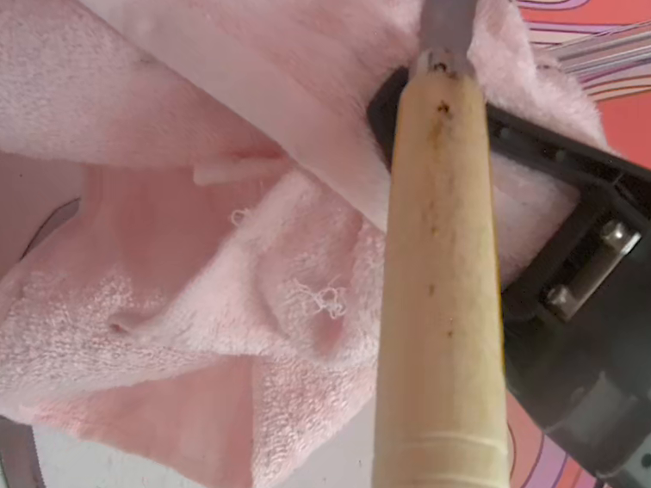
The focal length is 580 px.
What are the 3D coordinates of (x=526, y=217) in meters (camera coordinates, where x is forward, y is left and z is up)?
(0.157, -0.057, 0.007)

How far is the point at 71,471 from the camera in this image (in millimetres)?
266

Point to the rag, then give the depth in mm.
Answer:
[180, 101], 163 mm

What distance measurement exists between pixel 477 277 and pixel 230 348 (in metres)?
0.100

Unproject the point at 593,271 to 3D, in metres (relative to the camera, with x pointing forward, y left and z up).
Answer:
(0.143, -0.072, -0.007)

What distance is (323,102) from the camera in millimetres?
150

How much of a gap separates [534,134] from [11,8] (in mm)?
130

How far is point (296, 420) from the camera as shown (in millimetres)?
190

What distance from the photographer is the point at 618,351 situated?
0.130m

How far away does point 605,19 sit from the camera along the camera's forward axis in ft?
2.411

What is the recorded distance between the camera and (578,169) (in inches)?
5.80

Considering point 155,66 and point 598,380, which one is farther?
point 155,66

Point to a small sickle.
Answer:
(439, 325)

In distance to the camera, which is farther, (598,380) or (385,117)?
(385,117)

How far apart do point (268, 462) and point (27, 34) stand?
130mm

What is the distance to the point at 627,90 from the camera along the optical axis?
0.758m

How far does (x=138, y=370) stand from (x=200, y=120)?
74mm

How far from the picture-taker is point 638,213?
0.460 feet
